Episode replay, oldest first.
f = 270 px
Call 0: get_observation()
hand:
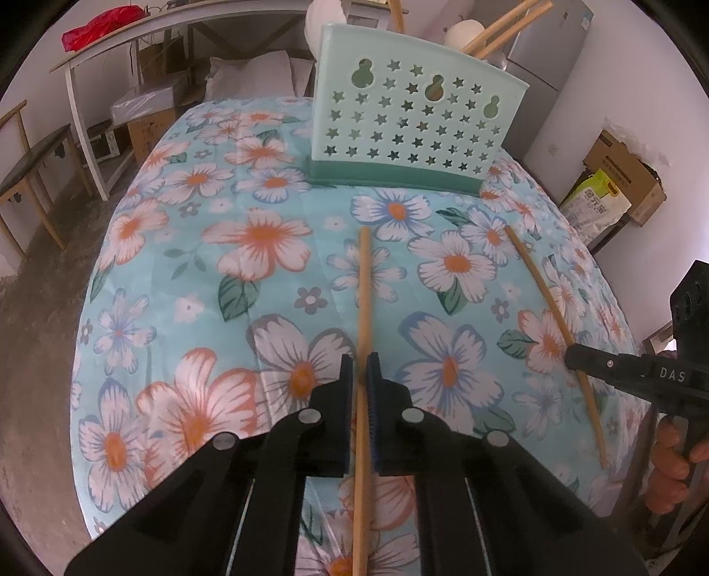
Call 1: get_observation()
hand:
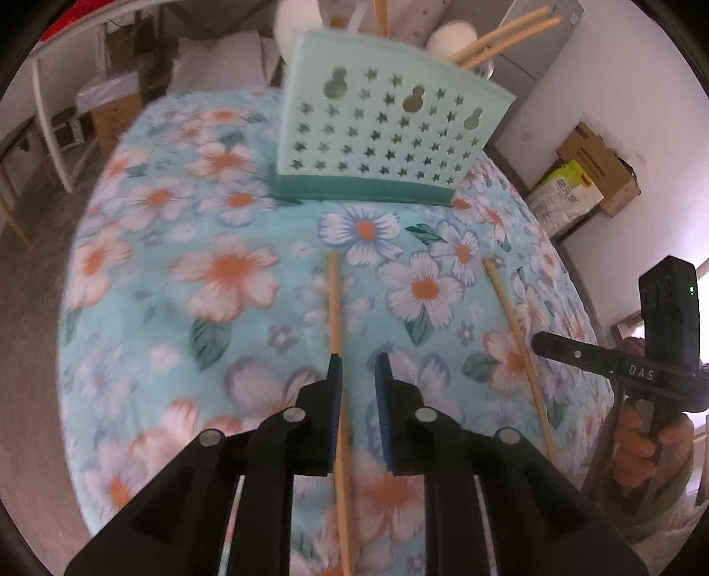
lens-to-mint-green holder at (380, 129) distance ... 7in
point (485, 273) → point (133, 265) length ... 11in
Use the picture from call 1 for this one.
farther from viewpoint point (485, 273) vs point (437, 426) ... point (485, 273)
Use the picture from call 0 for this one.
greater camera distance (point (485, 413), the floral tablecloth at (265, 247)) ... the floral tablecloth at (265, 247)
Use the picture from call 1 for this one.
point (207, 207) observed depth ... 7in
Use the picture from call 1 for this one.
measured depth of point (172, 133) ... 8in
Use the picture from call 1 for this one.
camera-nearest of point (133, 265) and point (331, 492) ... point (331, 492)
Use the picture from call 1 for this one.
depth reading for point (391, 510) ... 4in
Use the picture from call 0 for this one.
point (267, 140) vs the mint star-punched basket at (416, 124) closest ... the mint star-punched basket at (416, 124)
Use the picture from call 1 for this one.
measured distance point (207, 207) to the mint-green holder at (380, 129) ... 6in
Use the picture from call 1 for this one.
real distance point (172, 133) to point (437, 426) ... 13in
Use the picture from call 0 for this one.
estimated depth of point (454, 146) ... 8in
